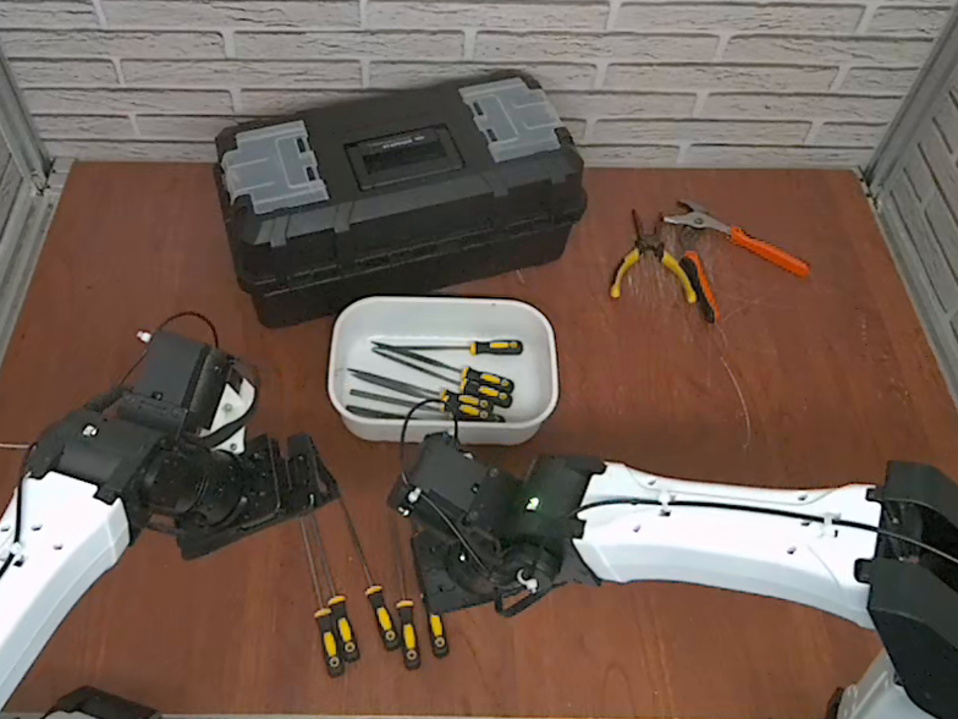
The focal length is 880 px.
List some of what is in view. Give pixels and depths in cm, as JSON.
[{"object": "black plastic toolbox", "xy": [408, 192], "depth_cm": 97.0}, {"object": "yellow handled pliers", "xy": [651, 242], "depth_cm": 114.7}, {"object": "orange handled pliers", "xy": [691, 219], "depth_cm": 116.8}]
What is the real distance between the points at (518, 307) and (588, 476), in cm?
42.2
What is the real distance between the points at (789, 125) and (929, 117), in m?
0.168
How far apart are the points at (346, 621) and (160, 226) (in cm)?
57.2
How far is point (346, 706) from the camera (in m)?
0.805
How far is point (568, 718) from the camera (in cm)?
80.7
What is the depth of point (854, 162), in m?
1.268
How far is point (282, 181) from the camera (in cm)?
97.1
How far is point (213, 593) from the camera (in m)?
0.871
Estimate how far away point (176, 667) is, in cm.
82.8
